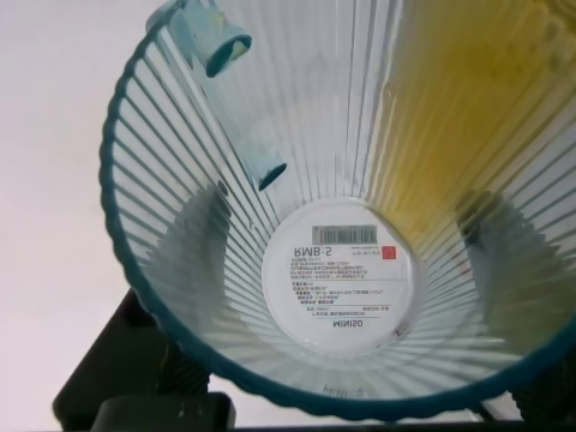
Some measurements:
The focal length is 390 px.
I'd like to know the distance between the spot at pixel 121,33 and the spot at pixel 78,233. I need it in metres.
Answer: Around 0.122 metres
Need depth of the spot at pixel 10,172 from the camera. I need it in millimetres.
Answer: Around 238 millimetres
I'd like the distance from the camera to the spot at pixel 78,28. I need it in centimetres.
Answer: Around 21.5 centimetres
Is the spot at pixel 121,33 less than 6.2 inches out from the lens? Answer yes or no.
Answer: No
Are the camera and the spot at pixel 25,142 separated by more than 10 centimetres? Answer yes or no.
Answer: Yes
